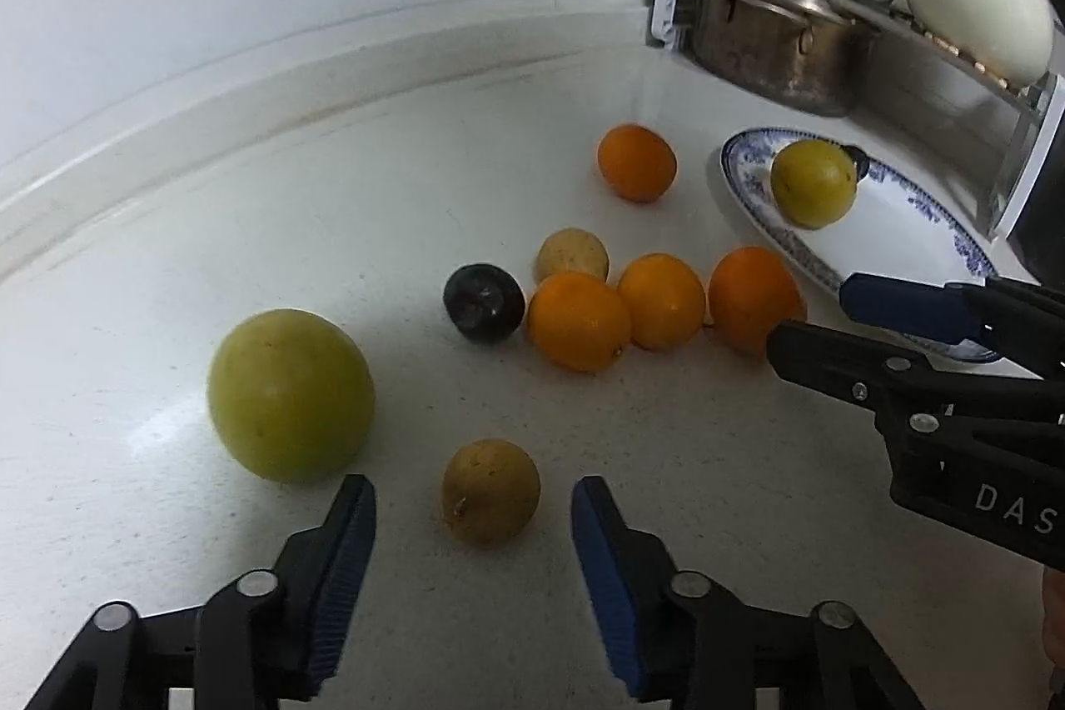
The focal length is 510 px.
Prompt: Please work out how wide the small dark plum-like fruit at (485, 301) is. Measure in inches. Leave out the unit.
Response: 1.0

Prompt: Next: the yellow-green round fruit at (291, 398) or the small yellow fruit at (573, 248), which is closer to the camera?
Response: yellow-green round fruit

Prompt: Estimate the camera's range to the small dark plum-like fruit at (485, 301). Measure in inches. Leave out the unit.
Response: 6.5

